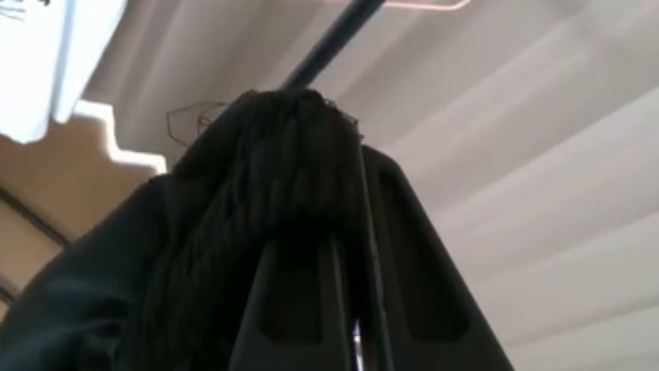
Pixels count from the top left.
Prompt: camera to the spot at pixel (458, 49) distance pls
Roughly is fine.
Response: roughly 84cm

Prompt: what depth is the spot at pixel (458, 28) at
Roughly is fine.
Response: roughly 82cm

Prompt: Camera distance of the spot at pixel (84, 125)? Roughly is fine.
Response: roughly 123cm

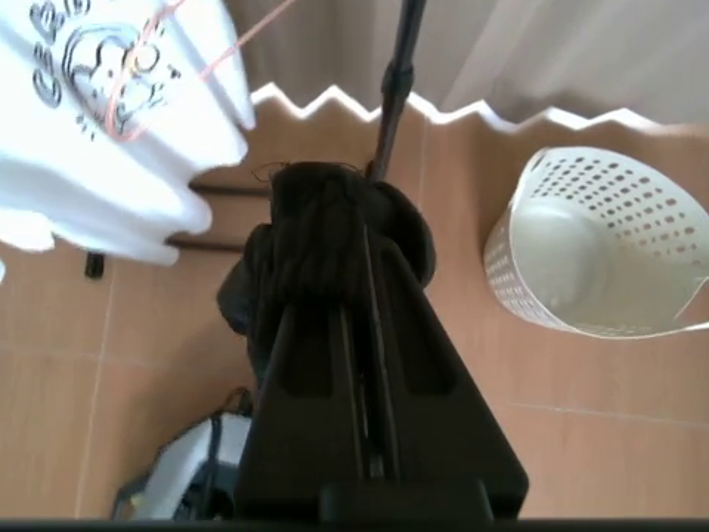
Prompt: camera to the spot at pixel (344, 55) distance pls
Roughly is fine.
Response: roughly 114cm

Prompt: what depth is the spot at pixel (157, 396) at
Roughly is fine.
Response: roughly 126cm

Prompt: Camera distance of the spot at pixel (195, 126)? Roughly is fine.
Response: roughly 81cm

